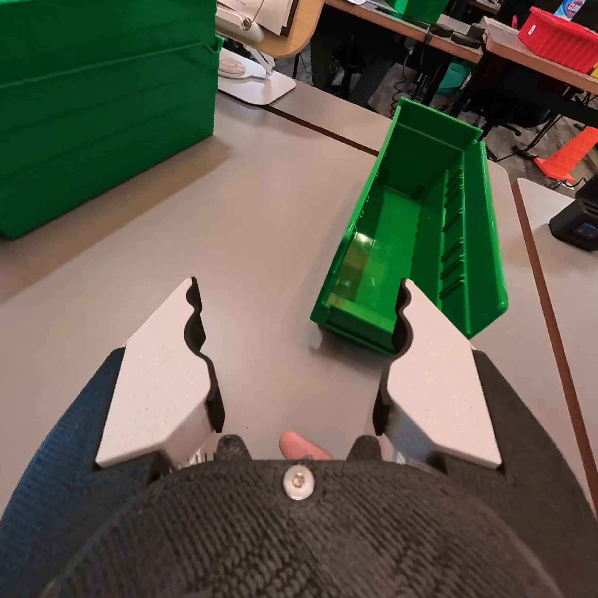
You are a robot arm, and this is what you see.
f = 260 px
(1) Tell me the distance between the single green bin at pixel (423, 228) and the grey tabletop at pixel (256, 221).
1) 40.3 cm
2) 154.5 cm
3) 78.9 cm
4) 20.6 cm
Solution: 4)
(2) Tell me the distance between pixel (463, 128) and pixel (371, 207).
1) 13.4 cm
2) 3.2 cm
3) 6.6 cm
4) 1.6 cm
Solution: 1)
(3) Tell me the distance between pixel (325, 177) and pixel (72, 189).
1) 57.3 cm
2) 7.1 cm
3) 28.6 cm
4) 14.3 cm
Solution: 3)
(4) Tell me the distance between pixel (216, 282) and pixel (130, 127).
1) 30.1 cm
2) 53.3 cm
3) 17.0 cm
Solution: 3)
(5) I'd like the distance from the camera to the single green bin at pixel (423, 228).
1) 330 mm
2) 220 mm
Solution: 1)
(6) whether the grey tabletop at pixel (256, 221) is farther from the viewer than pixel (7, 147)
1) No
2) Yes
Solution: 2)
